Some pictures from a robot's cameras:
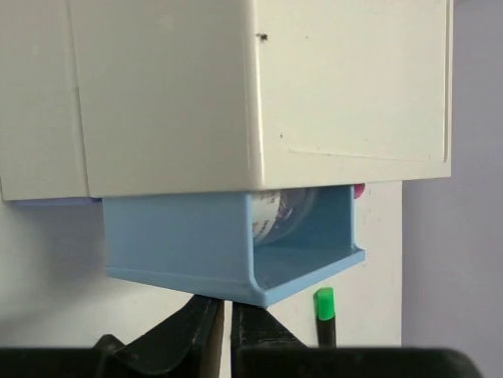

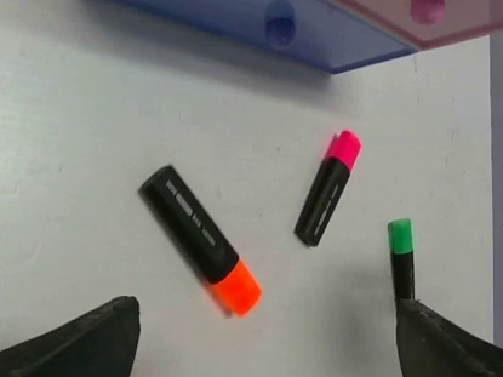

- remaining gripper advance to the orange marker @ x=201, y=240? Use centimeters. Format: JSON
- {"value_cm": 10.5}
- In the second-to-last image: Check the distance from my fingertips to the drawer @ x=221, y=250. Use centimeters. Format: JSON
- {"value_cm": 4.1}
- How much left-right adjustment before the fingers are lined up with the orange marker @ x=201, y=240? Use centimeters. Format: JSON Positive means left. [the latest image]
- {"left_cm": 4.3}
